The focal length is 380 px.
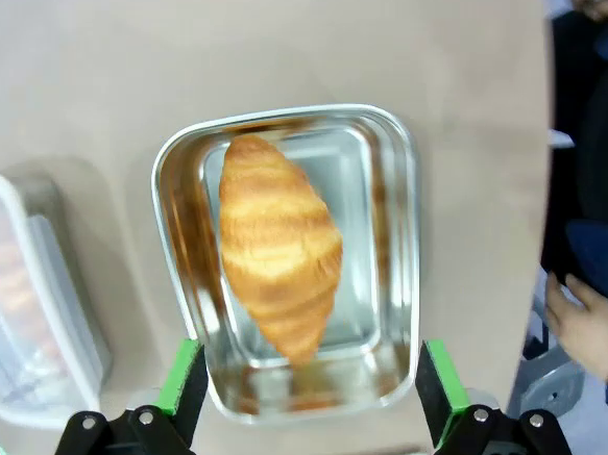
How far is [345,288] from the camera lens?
10.04 inches

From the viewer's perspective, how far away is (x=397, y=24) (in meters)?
0.202

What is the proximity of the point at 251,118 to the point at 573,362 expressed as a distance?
1192mm

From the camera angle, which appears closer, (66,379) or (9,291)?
(9,291)

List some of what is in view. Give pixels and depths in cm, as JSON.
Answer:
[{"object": "bread", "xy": [280, 245], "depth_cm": 19.1}]

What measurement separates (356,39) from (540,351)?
1.321 meters

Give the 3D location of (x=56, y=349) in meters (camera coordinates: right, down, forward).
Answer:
(-0.196, 0.094, 0.243)

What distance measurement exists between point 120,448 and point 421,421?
0.294 meters

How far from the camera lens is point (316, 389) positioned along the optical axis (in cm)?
23.8

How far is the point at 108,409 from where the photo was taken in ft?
0.925

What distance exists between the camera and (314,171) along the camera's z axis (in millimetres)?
229

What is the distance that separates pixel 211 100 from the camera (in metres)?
0.212

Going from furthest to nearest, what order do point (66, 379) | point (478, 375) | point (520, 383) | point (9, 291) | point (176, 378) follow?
1. point (520, 383)
2. point (478, 375)
3. point (66, 379)
4. point (9, 291)
5. point (176, 378)

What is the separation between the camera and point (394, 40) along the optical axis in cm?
20.5

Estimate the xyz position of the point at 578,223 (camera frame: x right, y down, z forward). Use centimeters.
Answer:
(27.6, -0.7, 31.2)

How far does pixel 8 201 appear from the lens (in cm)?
16.2

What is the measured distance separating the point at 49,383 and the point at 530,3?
0.470m

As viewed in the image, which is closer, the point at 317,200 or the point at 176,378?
the point at 176,378
